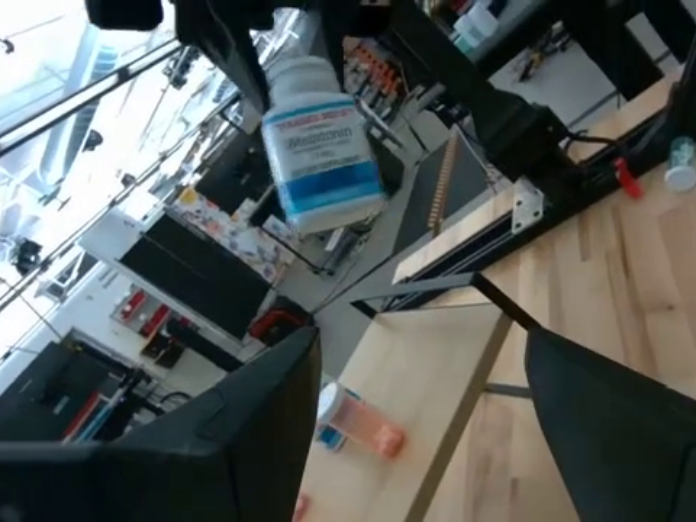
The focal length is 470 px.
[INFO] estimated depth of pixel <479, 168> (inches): 120
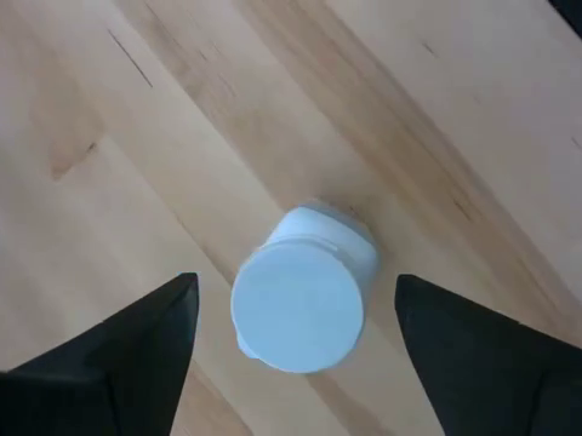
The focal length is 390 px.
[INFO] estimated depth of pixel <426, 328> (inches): 4
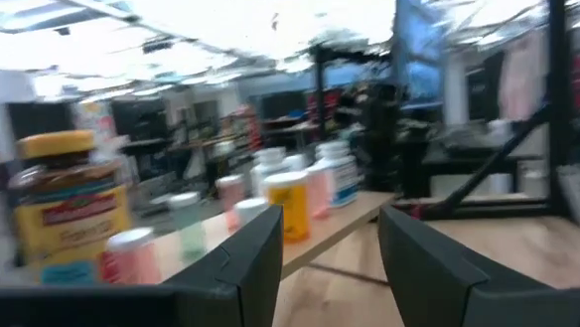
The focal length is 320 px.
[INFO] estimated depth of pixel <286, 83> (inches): 183
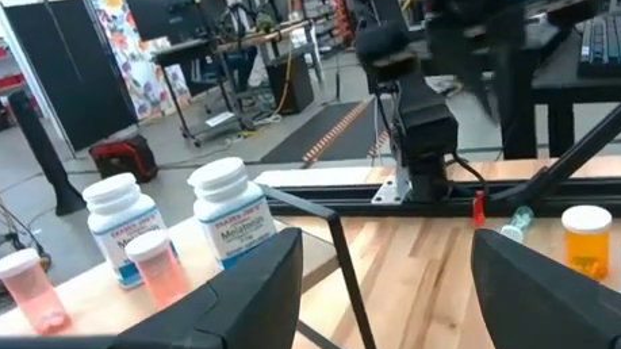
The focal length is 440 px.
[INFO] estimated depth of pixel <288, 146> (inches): 140
